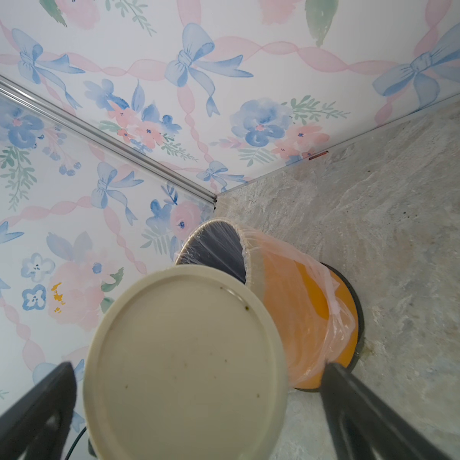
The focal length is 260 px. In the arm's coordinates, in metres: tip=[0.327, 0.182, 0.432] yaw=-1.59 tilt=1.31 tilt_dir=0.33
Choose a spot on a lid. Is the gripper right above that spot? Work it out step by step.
Lid: at (186, 382)
Spot straight below the gripper: (215, 378)
Error right in the picture ~ -0.009 m
Error up in the picture ~ -0.001 m
Picture right, in the arm's axes = (cos(yaw), sin(yaw)) = (cos(-1.59), sin(-1.59)) = (-0.019, -1.000)
Picture up, in the arm's axes = (-sin(yaw), cos(yaw)) = (1.000, -0.019)
Move = error right * picture right + error up * picture up = -0.009 * (-0.019, -1.000) + (-0.001) * (1.000, -0.019) = (-0.001, 0.009) m
New position = tip + move = (0.327, 0.182) + (-0.001, 0.009) = (0.326, 0.191) m
Length of the move = sqrt((-0.001)**2 + 0.009**2) = 0.009 m
Lined up (within 0.02 m)? 0.009 < 0.02, so yes
